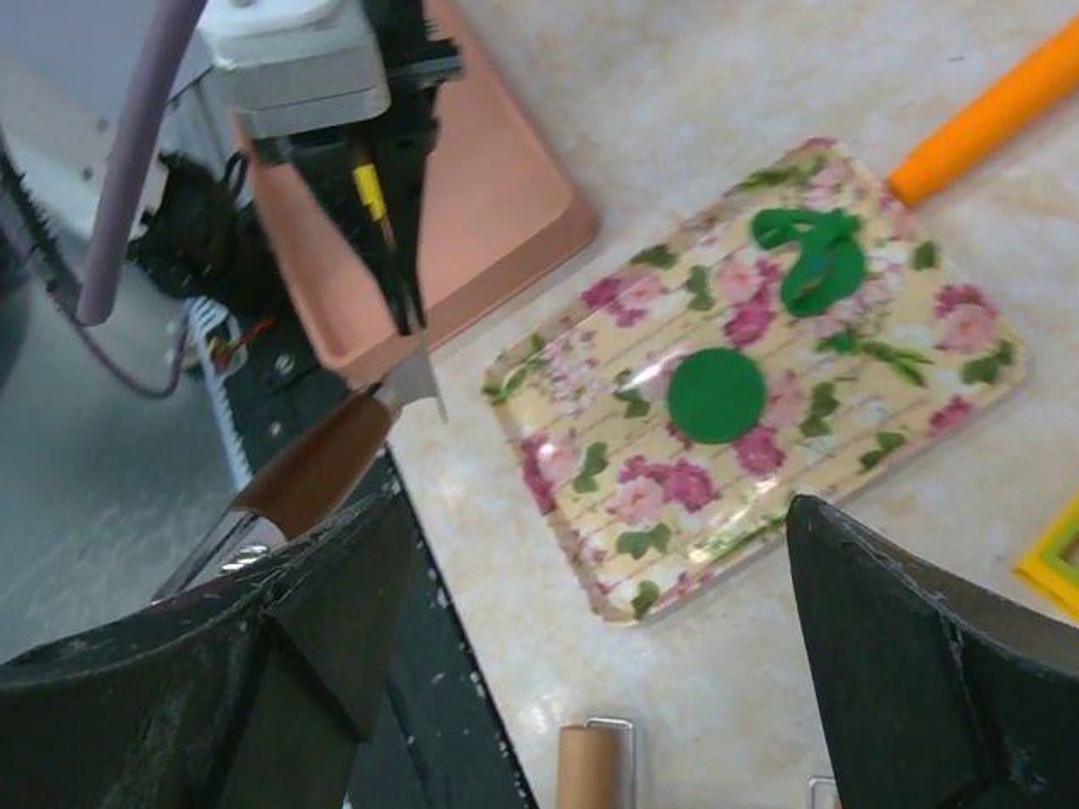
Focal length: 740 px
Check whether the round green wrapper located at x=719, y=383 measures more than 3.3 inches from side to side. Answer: No
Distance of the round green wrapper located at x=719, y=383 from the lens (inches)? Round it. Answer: 19 inches
